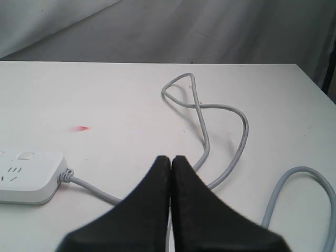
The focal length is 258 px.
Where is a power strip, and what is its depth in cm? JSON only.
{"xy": [29, 175], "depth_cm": 31.5}
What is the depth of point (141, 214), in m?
0.07
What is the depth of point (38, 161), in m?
0.33
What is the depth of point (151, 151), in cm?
39.6
